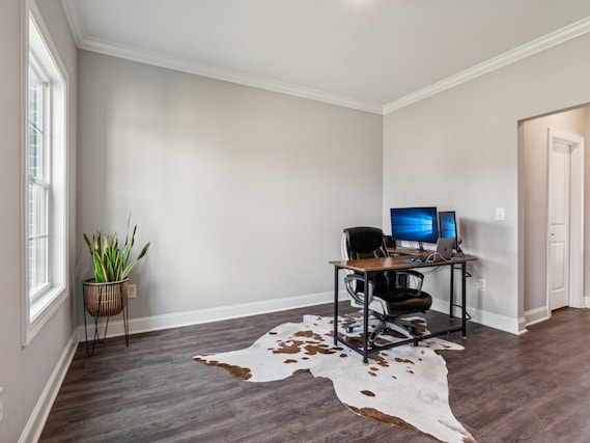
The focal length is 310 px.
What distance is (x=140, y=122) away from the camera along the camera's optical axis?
3.01 m

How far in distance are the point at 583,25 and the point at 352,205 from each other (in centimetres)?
270

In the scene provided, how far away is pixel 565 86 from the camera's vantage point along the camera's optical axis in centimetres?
281

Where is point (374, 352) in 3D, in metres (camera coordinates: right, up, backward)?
(0.65, -1.06, -2.58)

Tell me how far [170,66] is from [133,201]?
56.0 inches

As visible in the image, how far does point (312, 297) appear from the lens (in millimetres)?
4028

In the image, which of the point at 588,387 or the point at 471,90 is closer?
the point at 588,387

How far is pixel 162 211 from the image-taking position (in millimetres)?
3107

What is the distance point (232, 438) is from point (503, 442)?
138 centimetres

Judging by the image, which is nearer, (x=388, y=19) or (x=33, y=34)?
(x=33, y=34)

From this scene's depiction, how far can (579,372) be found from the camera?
2398 mm

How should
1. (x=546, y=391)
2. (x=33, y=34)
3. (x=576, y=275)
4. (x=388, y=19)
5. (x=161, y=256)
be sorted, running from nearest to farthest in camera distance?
(x=33, y=34) < (x=546, y=391) < (x=388, y=19) < (x=161, y=256) < (x=576, y=275)

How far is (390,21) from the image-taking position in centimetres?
261

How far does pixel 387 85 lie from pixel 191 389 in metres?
3.80

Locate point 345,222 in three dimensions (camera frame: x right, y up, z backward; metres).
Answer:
(0.69, -0.02, -4.32)

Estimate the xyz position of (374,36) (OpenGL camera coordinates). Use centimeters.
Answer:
(71, 165, -284)

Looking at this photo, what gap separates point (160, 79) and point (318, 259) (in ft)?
8.99

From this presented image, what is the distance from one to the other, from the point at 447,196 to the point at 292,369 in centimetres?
275

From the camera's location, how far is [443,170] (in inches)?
152

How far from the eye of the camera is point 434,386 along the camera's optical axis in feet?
7.03

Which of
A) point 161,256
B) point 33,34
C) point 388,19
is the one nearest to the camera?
point 33,34

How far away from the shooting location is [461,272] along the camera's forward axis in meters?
3.39
